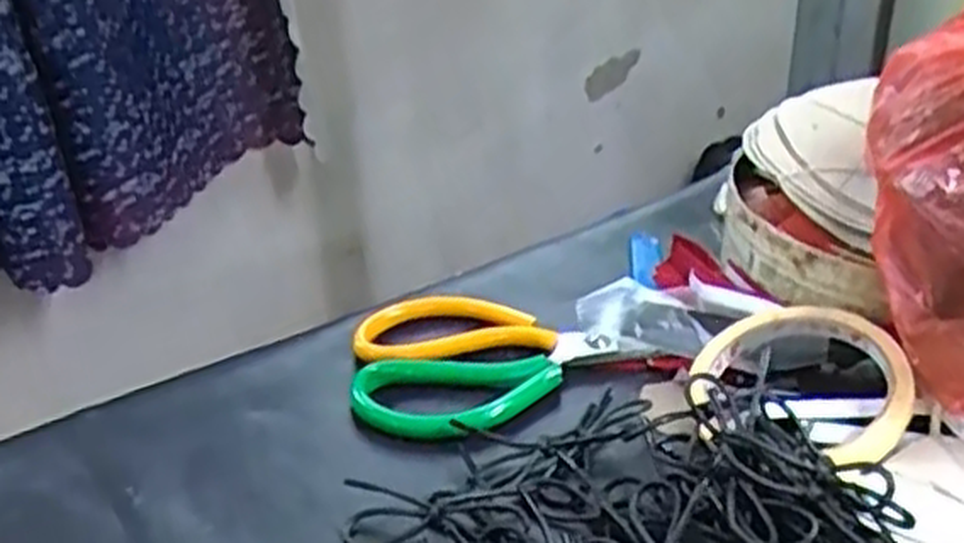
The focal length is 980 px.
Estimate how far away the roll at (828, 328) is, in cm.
43.1
